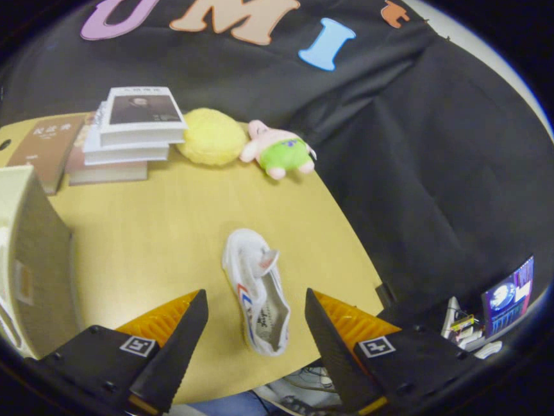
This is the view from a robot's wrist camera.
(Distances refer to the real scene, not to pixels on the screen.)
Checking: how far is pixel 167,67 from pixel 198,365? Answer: around 921 millimeters
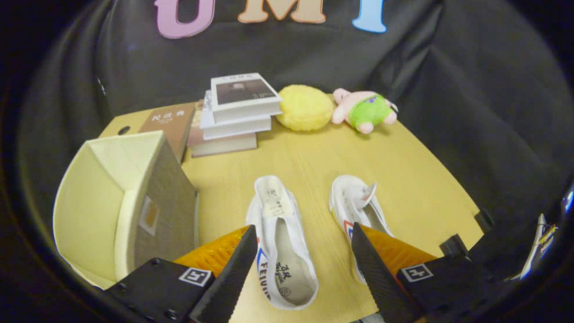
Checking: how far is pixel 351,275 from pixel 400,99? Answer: around 1076 millimeters
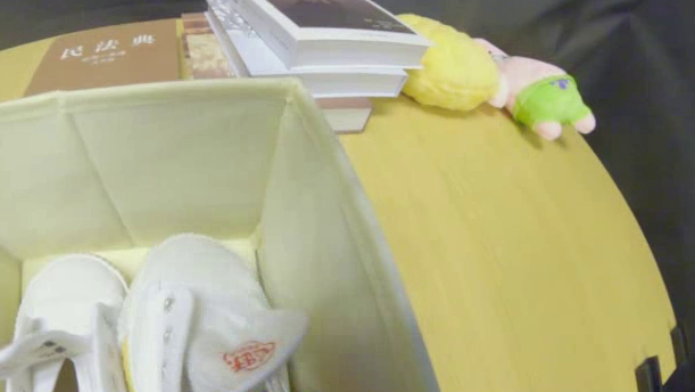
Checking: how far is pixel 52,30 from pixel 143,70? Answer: around 493 millimeters
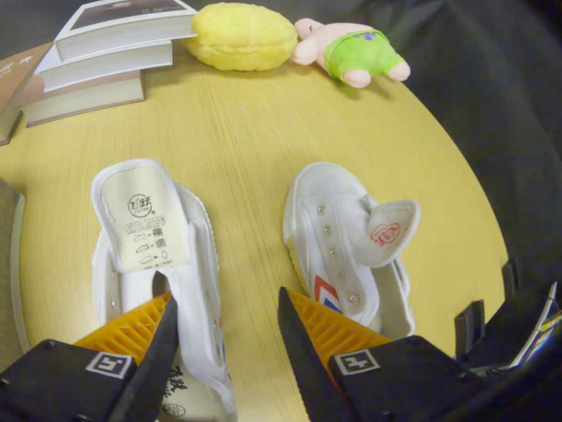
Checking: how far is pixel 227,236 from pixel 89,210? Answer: around 129 millimeters
